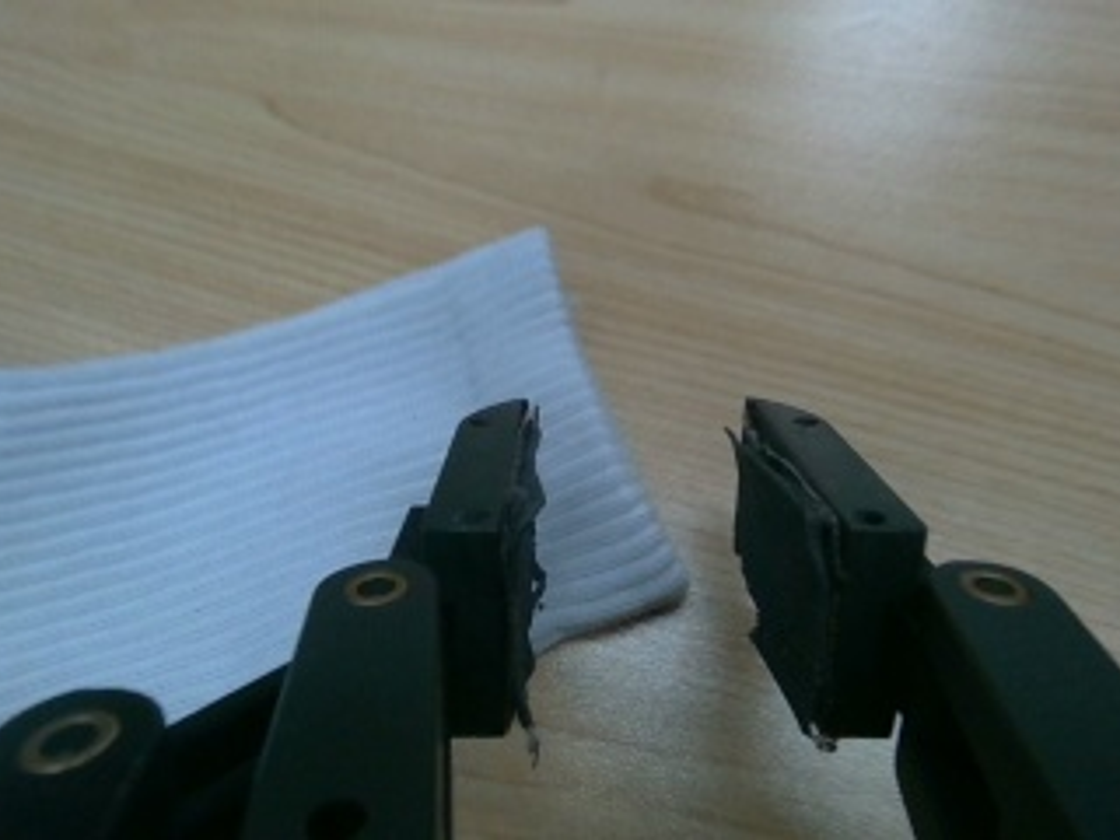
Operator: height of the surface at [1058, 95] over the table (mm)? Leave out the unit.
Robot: 0
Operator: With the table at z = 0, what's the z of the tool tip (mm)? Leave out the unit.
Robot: 18
